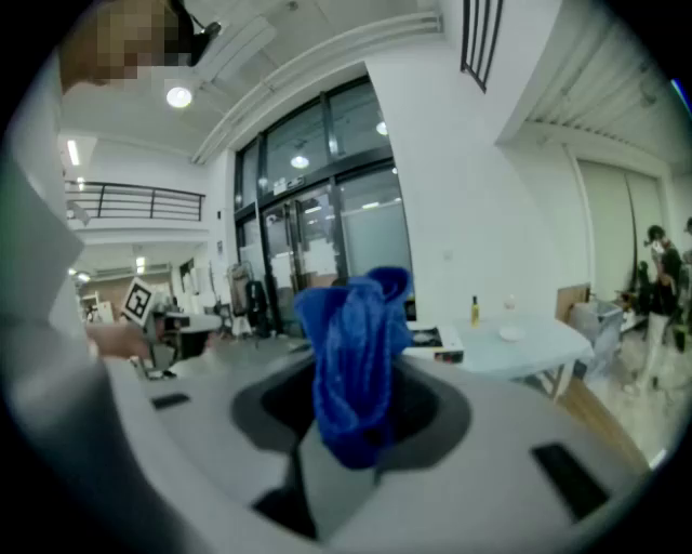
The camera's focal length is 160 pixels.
Looking through the camera, the small bottle @ (474, 311) is about 2.9 ft away.
Along the optical axis, the stove @ (433, 342) lies beyond the cloth @ (355, 363) by 2.1 ft.
In this image, the depth of the spot at (201, 240) is roughly 10.8 ft.
Looking at the spot at (284, 216) and the spot at (475, 249), what sits nearer the lens is the spot at (475, 249).
The camera sees the spot at (398, 160) at a depth of 5.2 ft.
The 3D distance between the small bottle @ (474, 311) and the cloth @ (355, 363) comes to 3.8 ft.
